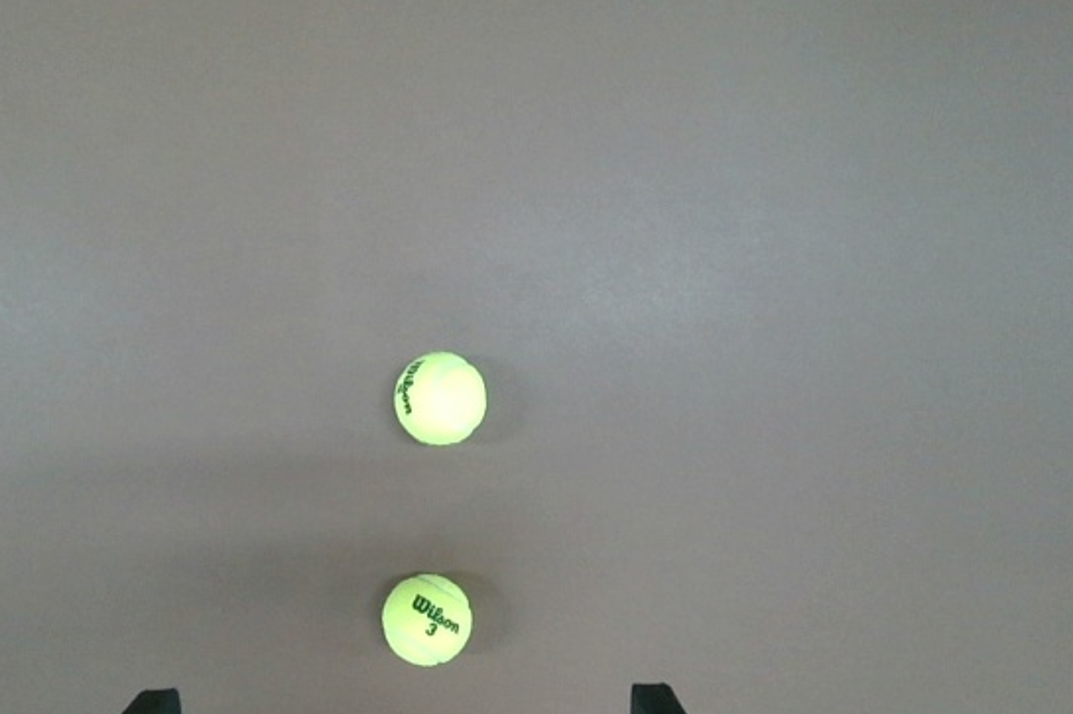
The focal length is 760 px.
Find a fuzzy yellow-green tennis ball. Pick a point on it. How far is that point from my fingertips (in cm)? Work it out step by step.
Where the fingertips would meet: at (407, 699), depth ≈ 16.4 cm
Fuzzy yellow-green tennis ball: at (428, 620), depth ≈ 56.3 cm
Ahead = object depth − fingertip depth = 56.3 − 16.4 = 39.9 cm
Right of the fingertips ≈ -1.1 cm
Down from the fingertips ≈ 8.7 cm
Distance = √(ahead² + right² + down²) = √(39.9² + (-1.1)² + 8.7²) = 40.9 cm
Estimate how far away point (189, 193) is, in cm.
59.4
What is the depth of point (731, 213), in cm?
56.9
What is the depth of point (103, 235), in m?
0.602
